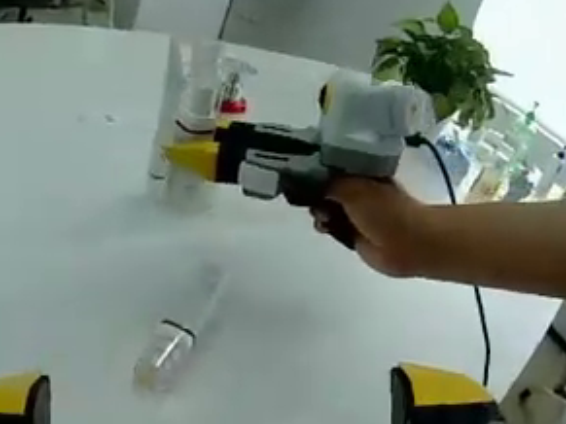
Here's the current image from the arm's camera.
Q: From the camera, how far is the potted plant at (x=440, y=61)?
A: ~96.8 centimeters
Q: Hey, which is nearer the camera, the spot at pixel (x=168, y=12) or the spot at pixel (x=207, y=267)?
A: the spot at pixel (x=207, y=267)
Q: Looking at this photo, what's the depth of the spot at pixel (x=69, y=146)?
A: ~45.9 centimeters
